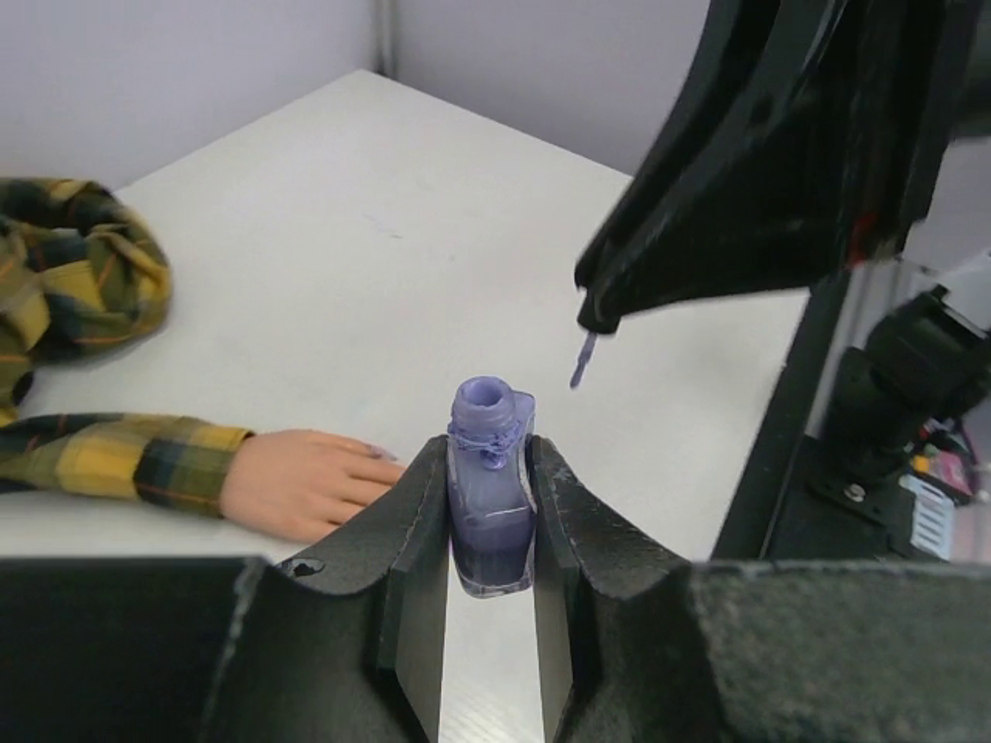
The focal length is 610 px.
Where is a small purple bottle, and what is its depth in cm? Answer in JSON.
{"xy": [493, 510], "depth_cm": 11.5}
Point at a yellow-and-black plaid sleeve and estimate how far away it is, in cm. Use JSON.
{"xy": [84, 270], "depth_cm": 49.7}
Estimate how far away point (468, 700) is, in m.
0.379
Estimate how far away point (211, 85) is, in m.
0.699
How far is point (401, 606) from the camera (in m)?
0.073
